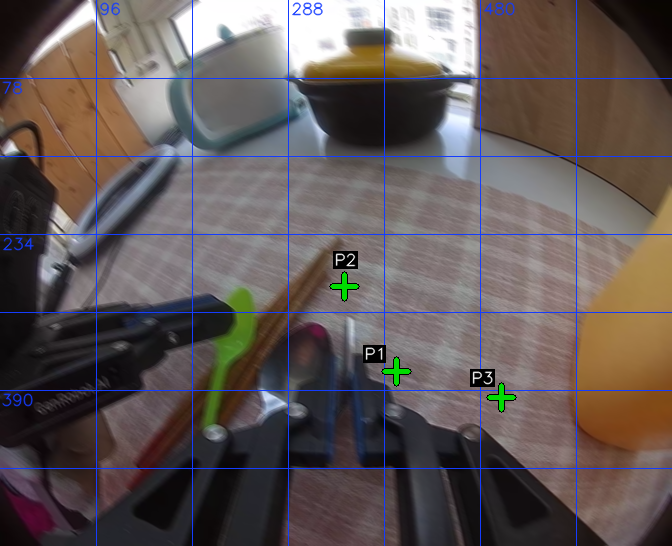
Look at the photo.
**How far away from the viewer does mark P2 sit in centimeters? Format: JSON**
{"answer_cm": 15.3}

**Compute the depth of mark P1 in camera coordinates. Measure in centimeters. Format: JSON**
{"answer_cm": 12.4}

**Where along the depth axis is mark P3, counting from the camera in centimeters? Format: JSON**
{"answer_cm": 10.5}

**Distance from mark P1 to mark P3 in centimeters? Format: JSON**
{"answer_cm": 5.9}

